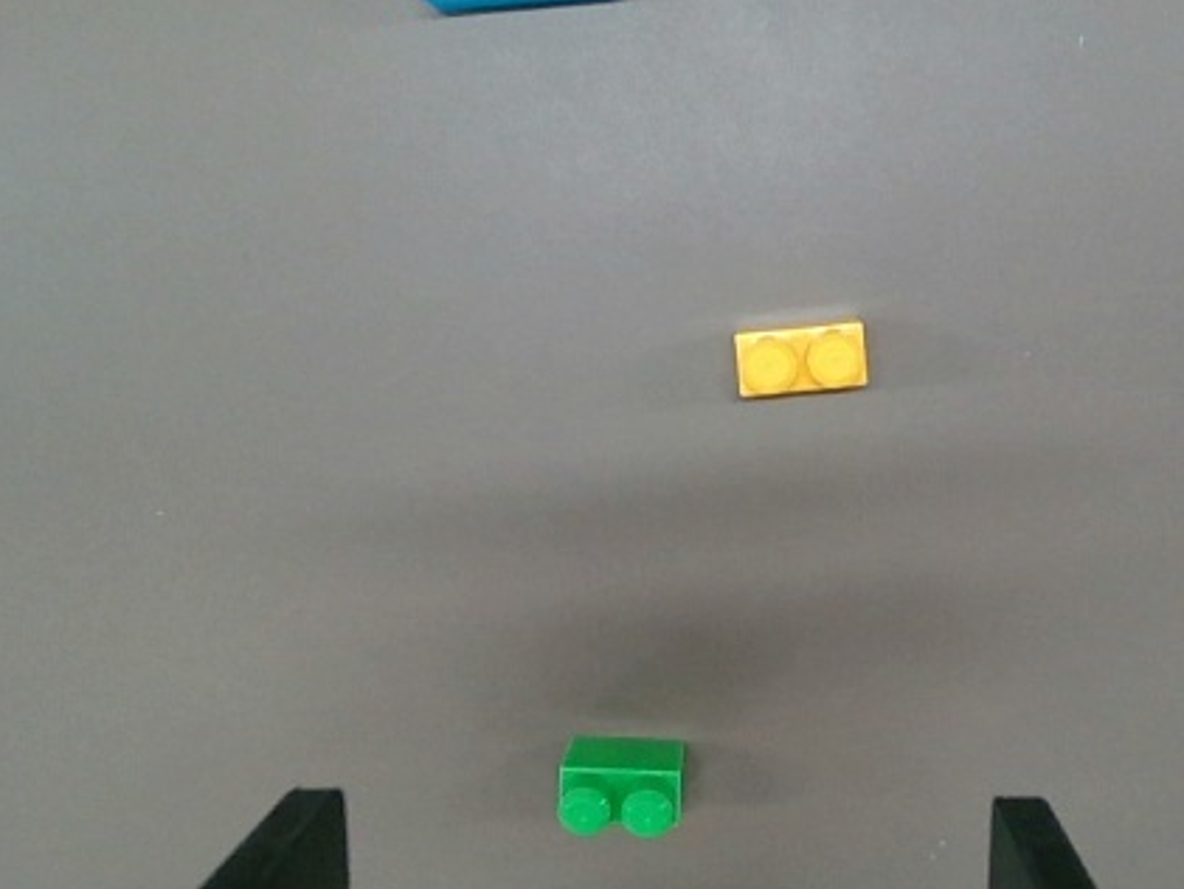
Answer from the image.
Q: A hand reaching in from which edge of the photo is more likely to knock the yellow block at 805,364, left or right?
A: right
Q: Scanning the image column by column from right to left, which do you reach first, the green brick at 620,786 or the yellow block at 805,364?
A: the yellow block
Q: Taking image rows numbered from the bottom, is the row of the yellow block at 805,364 minus the row of the green brick at 620,786 negative or positive?
A: positive
